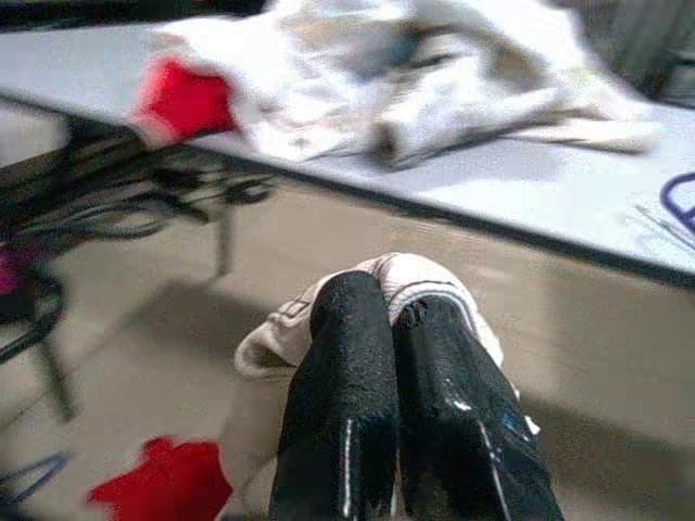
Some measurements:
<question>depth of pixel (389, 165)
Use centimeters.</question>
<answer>Roughly 38.6 centimetres</answer>
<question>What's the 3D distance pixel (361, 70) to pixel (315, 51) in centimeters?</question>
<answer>Roughly 4.7 centimetres</answer>
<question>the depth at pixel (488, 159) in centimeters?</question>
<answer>Roughly 42.6 centimetres</answer>
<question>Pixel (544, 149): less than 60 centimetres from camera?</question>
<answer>Yes</answer>
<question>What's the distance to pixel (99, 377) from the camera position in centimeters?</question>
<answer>Roughly 92.1 centimetres</answer>
